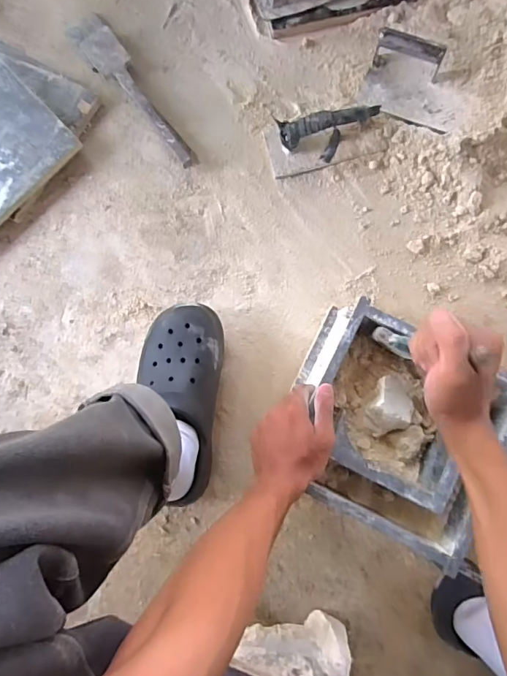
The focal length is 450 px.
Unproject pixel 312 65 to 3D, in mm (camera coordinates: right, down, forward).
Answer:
(97, -451, 728)

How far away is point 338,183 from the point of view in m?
0.701

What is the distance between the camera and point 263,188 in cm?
70.5

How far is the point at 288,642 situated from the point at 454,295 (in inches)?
20.83

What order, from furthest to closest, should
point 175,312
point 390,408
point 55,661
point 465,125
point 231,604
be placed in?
point 465,125, point 175,312, point 390,408, point 231,604, point 55,661

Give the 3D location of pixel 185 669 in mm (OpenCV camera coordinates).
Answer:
(-36, 174, 238)

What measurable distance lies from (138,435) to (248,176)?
0.473 meters

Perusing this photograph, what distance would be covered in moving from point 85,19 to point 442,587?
1.017m

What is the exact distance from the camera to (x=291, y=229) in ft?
2.278

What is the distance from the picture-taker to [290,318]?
2.200ft

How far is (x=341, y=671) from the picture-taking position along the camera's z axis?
532 mm

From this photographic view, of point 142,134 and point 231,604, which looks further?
point 142,134

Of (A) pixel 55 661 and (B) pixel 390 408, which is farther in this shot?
(B) pixel 390 408

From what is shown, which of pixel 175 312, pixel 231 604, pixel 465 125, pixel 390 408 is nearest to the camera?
pixel 231 604

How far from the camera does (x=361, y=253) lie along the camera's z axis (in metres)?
0.683

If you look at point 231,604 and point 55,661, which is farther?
point 231,604

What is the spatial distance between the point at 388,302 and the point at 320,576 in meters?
0.406

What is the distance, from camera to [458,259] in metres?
0.681

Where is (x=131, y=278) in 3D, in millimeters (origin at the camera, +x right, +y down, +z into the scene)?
(-188, -92, 684)

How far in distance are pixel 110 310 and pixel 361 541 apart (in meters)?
0.496

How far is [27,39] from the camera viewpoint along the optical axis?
2.441 ft

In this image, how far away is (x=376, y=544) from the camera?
0.638 m

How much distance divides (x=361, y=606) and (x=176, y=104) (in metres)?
0.816
